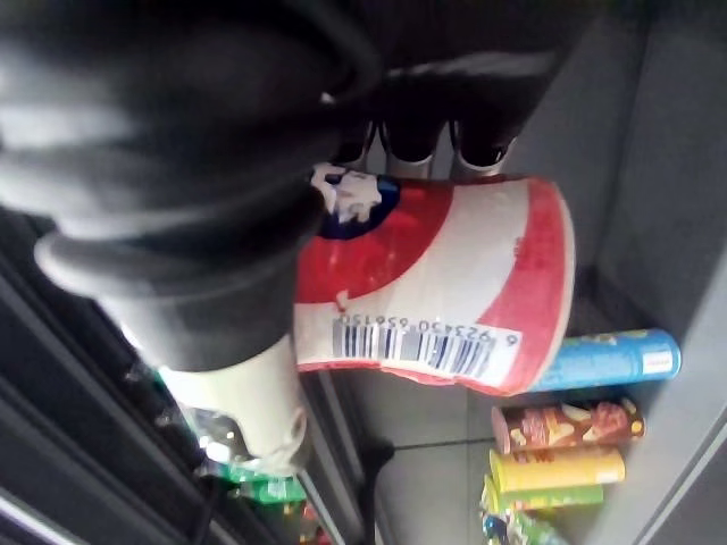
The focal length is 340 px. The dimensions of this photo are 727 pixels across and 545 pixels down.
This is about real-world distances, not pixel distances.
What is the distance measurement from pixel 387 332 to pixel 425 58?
0.06 meters

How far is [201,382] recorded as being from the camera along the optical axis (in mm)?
71

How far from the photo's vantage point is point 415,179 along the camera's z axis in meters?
0.09

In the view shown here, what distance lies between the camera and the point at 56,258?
54 mm

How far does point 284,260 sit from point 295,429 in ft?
0.15

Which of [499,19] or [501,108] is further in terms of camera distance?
[501,108]

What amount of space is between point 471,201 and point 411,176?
0.05m

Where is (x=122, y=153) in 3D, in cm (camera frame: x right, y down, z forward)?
(-2.9, -1.6, 4.3)

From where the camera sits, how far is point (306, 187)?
6.3 cm

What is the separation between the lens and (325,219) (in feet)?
0.27

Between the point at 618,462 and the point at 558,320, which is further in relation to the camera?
the point at 618,462

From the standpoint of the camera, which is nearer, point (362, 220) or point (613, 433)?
point (362, 220)

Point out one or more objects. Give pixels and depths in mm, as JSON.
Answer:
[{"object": "can", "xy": [454, 284], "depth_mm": 85}]

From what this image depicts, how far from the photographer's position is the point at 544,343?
0.09 metres

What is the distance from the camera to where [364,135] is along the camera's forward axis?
10.5 centimetres

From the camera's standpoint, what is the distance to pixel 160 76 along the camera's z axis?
0.130 ft

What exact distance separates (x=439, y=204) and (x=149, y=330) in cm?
6.9

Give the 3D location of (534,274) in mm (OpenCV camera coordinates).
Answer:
(43, -3, 83)
